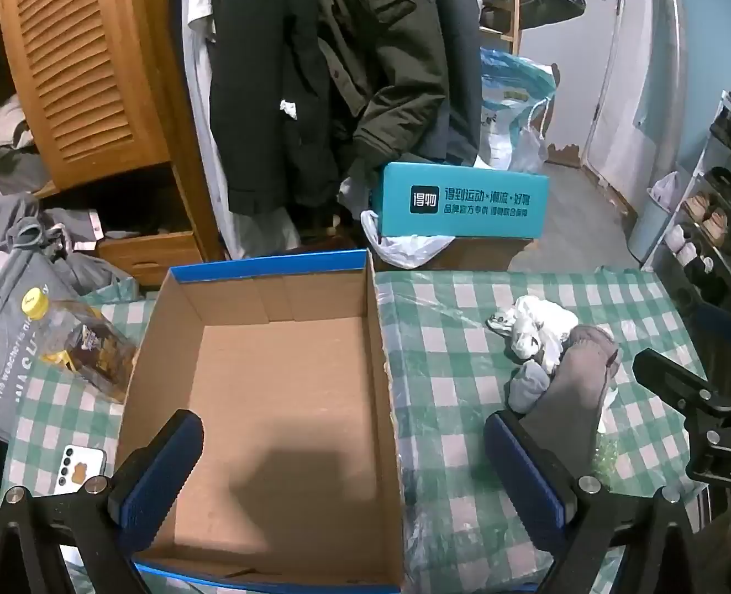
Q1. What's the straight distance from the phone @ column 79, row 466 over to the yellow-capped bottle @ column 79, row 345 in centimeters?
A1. 17.8 cm

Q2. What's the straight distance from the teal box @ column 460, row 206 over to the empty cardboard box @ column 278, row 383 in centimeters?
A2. 44.0 cm

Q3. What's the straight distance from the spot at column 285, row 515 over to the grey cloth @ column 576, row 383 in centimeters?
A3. 34.1 cm

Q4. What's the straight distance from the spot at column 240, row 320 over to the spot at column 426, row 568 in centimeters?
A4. 35.5 cm

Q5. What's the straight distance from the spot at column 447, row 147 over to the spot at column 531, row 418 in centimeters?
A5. 48.9 cm

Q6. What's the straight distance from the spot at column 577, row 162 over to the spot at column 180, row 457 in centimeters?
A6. 219.4 cm

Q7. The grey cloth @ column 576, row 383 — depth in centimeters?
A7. 32.3 cm

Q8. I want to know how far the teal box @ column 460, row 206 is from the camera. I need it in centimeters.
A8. 59.0 cm

